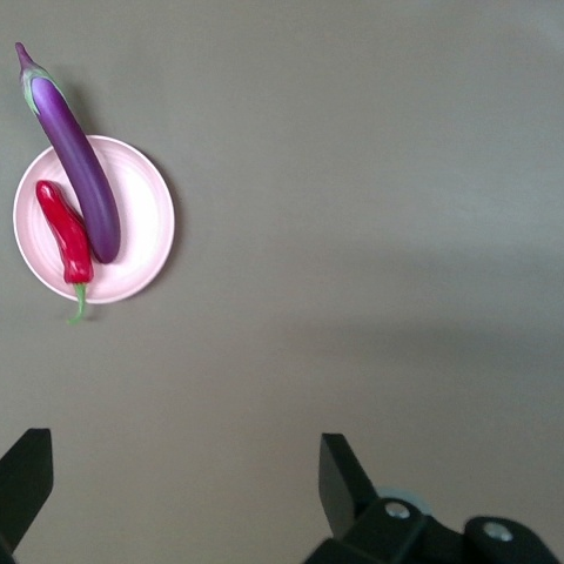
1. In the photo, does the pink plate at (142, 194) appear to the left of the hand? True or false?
True.
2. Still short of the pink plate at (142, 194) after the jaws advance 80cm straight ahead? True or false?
False.
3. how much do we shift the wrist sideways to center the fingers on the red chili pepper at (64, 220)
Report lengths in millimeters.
Left 167mm.
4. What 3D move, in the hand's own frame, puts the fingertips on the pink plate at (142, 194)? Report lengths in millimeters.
Left 78mm; up 139mm; forward 399mm.
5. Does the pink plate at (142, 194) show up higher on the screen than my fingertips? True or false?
True.
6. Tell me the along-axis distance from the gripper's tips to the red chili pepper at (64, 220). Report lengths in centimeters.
Approximately 37.9cm.
